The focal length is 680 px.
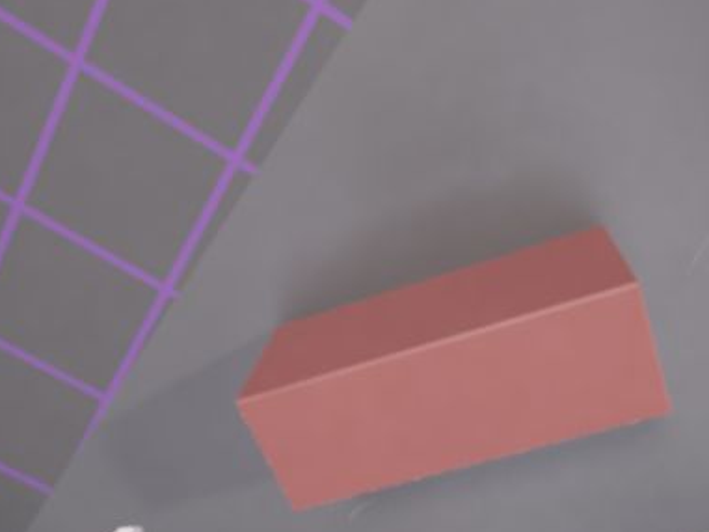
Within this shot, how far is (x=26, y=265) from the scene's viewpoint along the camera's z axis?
22.4 cm

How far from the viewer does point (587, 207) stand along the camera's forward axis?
19.0cm

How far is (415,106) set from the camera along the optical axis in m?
0.187

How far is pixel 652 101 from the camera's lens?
17.7 cm

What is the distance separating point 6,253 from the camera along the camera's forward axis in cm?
22.3

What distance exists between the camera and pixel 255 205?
0.672 ft
